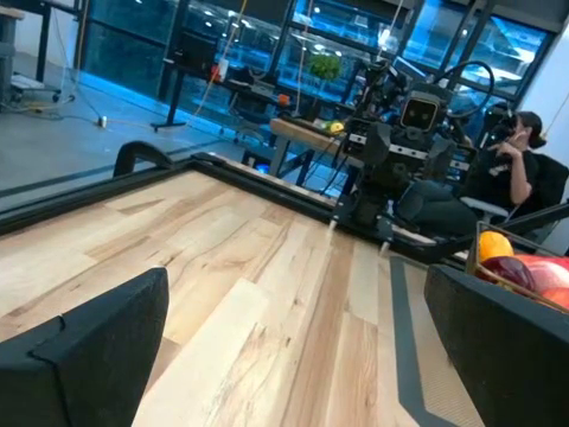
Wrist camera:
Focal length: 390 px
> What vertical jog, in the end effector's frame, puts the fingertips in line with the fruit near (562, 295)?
Down 16.8 cm.
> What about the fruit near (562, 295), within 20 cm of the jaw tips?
No.
